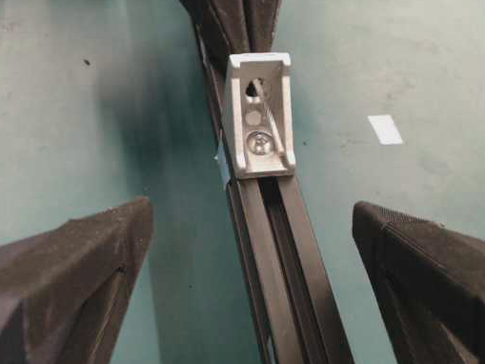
Report the depth value at the bracket at pixel (x=260, y=115). Report lengths in cm. No need to be exact. Return JSON.
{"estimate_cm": 20}

Depth estimate for the spot at (x=245, y=355), please. Report lengths in cm. No need to be exact. Return JSON.
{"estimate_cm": 19}

The bracket at pixel (x=260, y=115) from the spot at (x=51, y=67), distance? Report lengths in cm. No need to be exact. Return JSON.
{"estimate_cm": 12}

